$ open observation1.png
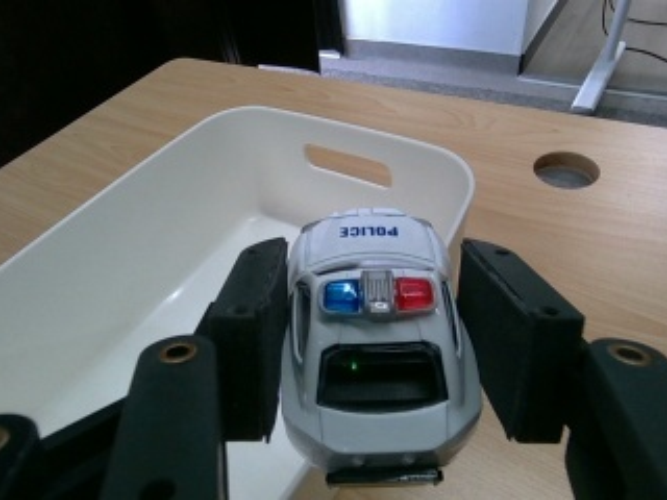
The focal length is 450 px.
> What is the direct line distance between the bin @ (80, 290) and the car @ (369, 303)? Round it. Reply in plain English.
That's roughly 26 cm.
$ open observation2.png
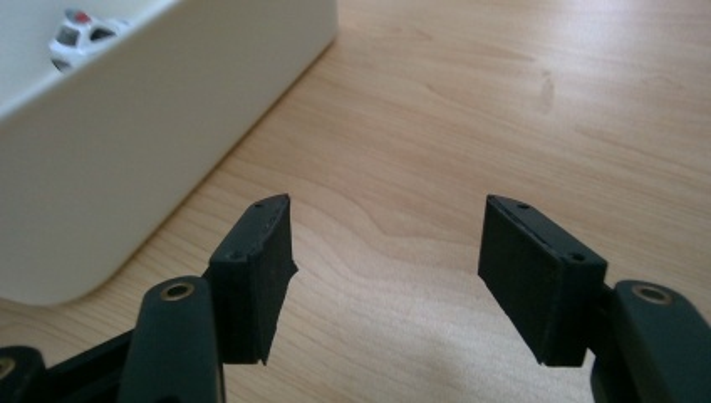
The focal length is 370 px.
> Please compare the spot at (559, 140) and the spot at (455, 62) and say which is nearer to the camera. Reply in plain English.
The spot at (559, 140) is closer.
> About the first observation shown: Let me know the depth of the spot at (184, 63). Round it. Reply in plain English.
The camera is 63 cm from the spot at (184, 63).
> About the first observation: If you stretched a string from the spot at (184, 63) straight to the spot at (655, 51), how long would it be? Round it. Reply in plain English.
About 173 cm, straight-line.
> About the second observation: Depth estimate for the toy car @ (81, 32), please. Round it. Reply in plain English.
Looks like 24 cm.
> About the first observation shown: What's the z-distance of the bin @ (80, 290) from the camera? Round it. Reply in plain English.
Roughly 28 cm.
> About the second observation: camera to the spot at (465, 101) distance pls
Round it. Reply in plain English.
Its depth is about 23 cm.
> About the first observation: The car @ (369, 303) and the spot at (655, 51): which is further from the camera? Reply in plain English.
The spot at (655, 51) is further away.
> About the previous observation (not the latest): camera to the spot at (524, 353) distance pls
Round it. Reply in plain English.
Around 7 cm.
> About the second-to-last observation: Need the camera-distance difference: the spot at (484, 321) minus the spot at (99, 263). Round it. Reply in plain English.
Roughly -20 cm.
